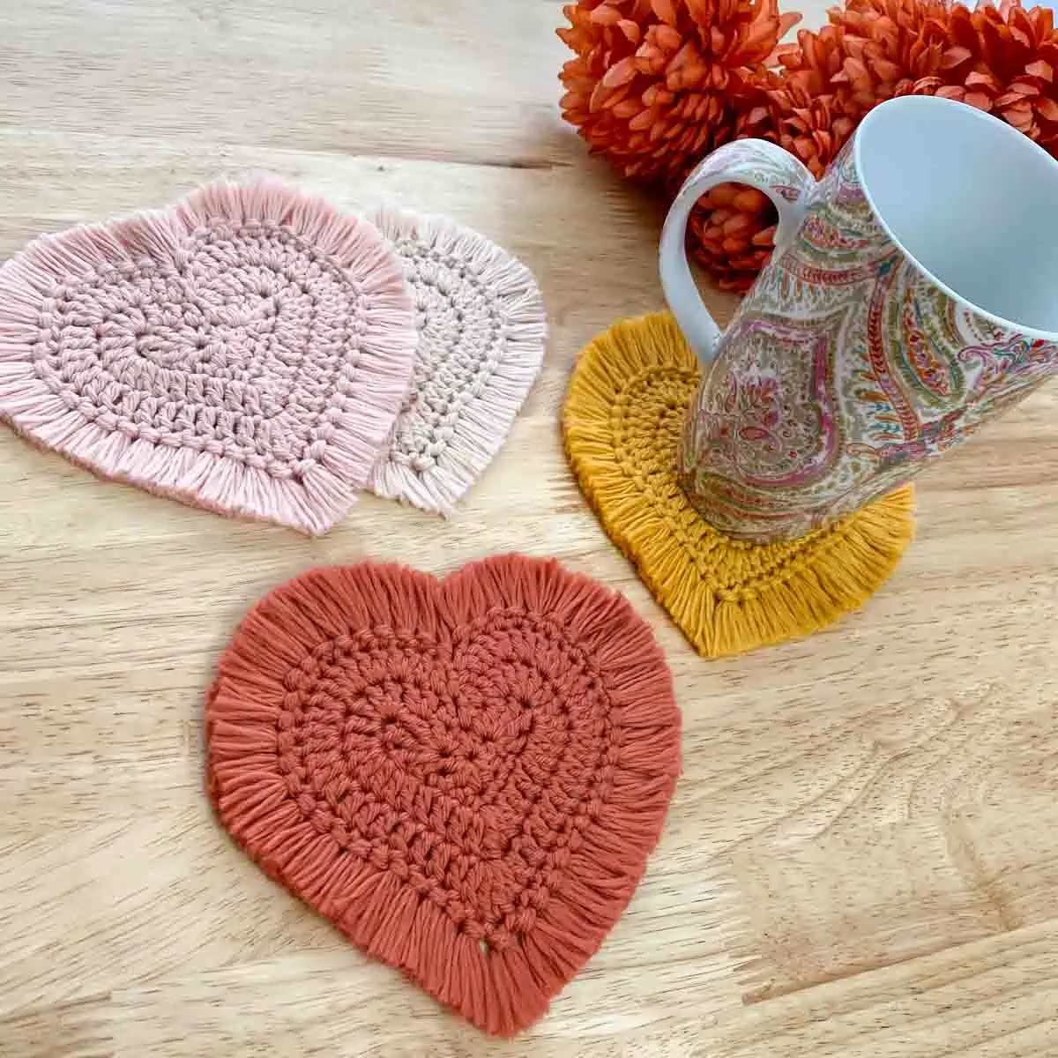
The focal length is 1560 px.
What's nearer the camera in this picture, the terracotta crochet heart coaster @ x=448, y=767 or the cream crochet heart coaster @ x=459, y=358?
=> terracotta crochet heart coaster
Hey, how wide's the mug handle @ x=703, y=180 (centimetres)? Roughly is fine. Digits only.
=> 3
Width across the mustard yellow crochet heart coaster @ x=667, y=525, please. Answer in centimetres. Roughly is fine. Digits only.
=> 11
